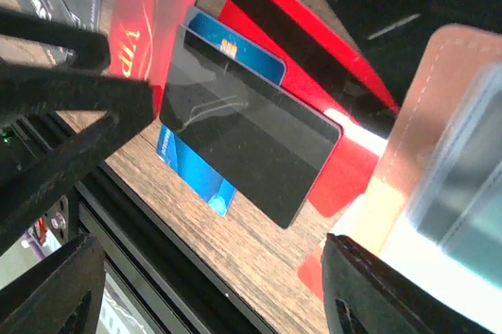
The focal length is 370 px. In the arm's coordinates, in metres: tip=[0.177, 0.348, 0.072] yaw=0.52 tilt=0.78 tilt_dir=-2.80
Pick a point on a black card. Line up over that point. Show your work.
Black card: pixel (270, 144)
Going straight down, the gripper lands at: (324, 182)
Gap right in the picture ≈ -0.024 m
Gap up in the picture ≈ 0.008 m
Picture right, in the arm's axes = (cos(yaw), sin(yaw)) = (cos(0.52), sin(0.52)) = (0.868, 0.497)
Picture up, in the arm's axes = (-sin(yaw), cos(yaw)) = (-0.497, 0.868)
Move = gap right × picture right + gap up × picture up = -0.024 × (0.868, 0.497) + 0.008 × (-0.497, 0.868) = (-0.025, -0.005) m
New position = tip + move = (0.177, 0.348) + (-0.025, -0.005) = (0.152, 0.343) m
Length of the move = √((-0.025)² + (-0.005)²) = 0.025 m
Lined up before the move (within 0.02 m)? 0.025 ≥ 0.02, so no
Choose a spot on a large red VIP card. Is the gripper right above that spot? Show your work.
Large red VIP card: pixel (329, 75)
Going straight down, the gripper lands at: (324, 182)
Gap right in the picture ≈ -0.002 m
Gap up in the picture ≈ 0.039 m
Picture right, in the arm's axes = (cos(yaw), sin(yaw)) = (cos(0.52), sin(0.52)) = (0.868, 0.497)
Picture up, in the arm's axes = (-sin(yaw), cos(yaw)) = (-0.497, 0.868)
Move = gap right × picture right + gap up × picture up = -0.002 × (0.868, 0.497) + 0.039 × (-0.497, 0.868) = (-0.021, 0.033) m
New position = tip + move = (0.177, 0.348) + (-0.021, 0.033) = (0.156, 0.381) m
Length of the move = √((-0.021)² + 0.033²) = 0.039 m
Lined up (within 0.02 m)? 0.039 ≥ 0.02, so no
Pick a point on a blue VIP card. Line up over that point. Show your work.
Blue VIP card: pixel (203, 179)
Going straight down, the gripper lands at: (324, 182)
Gap right in the picture ≈ -0.063 m
Gap up in the picture ≈ -0.021 m
Picture right, in the arm's axes = (cos(yaw), sin(yaw)) = (cos(0.52), sin(0.52)) = (0.868, 0.497)
Picture up, in the arm's axes = (-sin(yaw), cos(yaw)) = (-0.497, 0.868)
Move = gap right × picture right + gap up × picture up = -0.063 × (0.868, 0.497) + (-0.021) × (-0.497, 0.868) = (-0.044, -0.050) m
New position = tip + move = (0.177, 0.348) + (-0.044, -0.050) = (0.133, 0.298) m
Length of the move = √((-0.044)² + (-0.050)²) = 0.067 m
Lined up before the move (within 0.02 m)? 0.067 ≥ 0.02, so no
